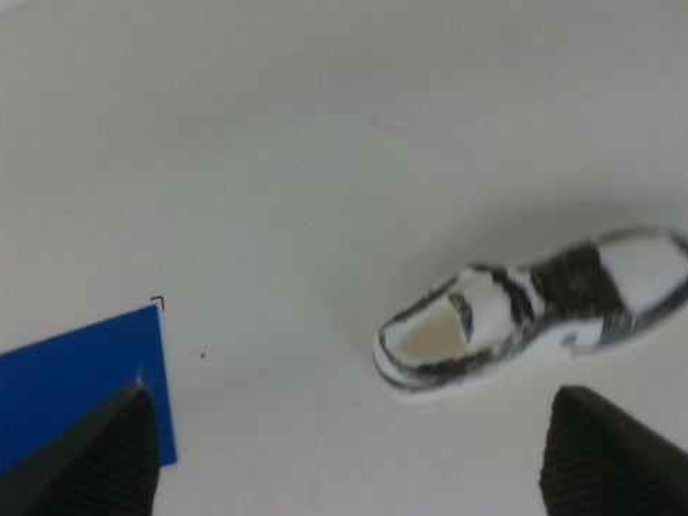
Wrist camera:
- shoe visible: 1
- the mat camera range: 42 centimetres
